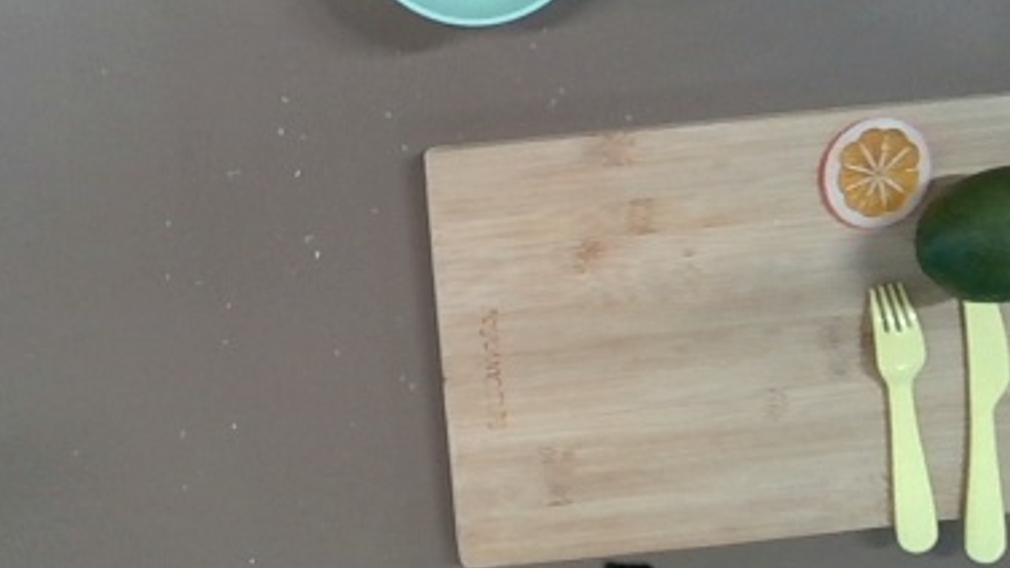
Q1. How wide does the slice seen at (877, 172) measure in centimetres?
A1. Around 5.7 centimetres across.

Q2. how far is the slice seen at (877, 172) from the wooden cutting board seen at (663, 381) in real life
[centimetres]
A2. Looks like 15.5 centimetres.

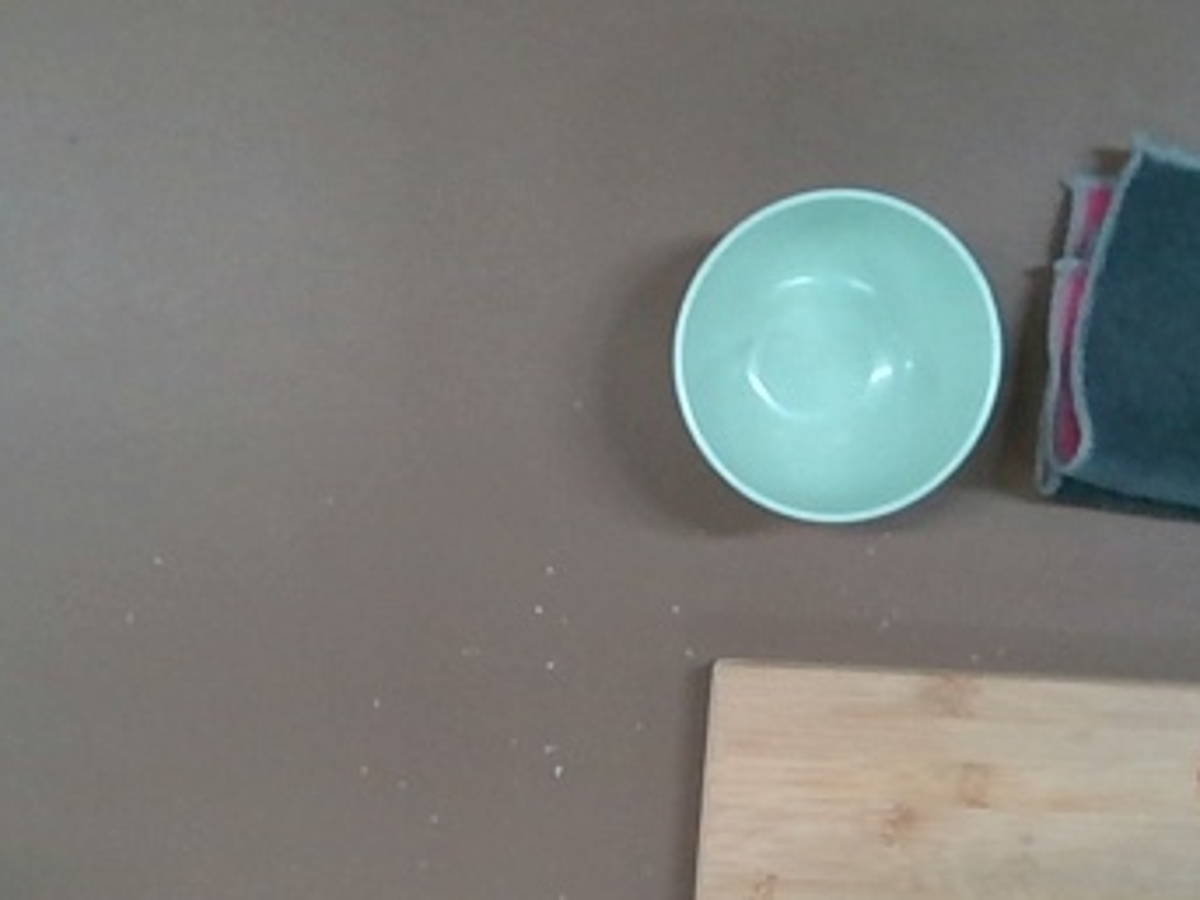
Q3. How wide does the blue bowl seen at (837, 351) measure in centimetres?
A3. Around 11.9 centimetres across.

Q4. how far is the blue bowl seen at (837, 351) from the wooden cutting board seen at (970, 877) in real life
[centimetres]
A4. Looks like 22.3 centimetres.

